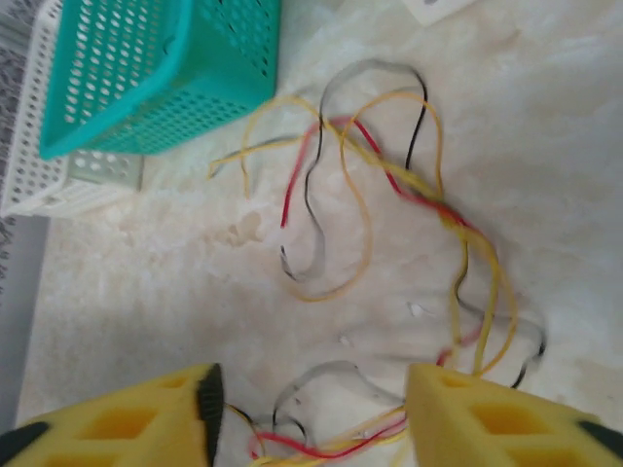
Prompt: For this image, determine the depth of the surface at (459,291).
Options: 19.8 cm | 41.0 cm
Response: 19.8 cm

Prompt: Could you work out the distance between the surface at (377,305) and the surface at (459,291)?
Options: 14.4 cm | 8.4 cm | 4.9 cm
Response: 4.9 cm

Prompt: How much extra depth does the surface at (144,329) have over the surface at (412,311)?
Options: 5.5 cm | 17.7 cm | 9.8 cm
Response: 17.7 cm

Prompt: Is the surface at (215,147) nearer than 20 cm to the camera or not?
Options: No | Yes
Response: No

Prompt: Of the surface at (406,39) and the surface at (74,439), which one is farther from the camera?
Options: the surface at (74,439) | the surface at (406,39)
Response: the surface at (406,39)

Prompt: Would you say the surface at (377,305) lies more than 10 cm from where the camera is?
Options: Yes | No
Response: Yes

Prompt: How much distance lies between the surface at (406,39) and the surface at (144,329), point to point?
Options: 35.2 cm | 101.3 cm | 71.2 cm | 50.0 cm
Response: 35.2 cm

